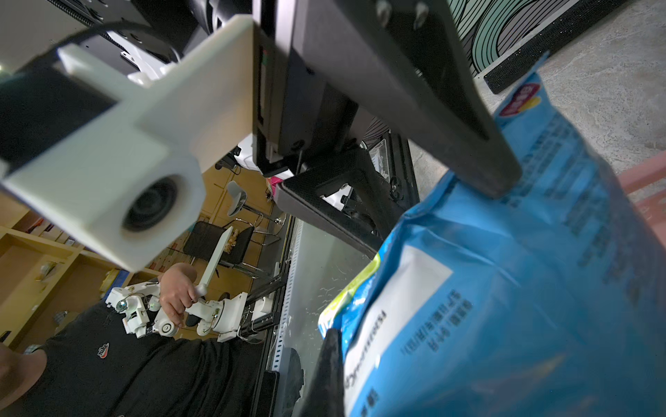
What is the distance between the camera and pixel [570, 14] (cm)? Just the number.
33.5

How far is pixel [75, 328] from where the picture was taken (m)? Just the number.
0.627

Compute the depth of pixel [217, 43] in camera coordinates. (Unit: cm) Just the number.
7.8

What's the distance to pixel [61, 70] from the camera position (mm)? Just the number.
65

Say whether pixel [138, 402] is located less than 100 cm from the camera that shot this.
Yes.

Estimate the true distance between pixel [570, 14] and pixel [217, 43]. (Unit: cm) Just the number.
49.8

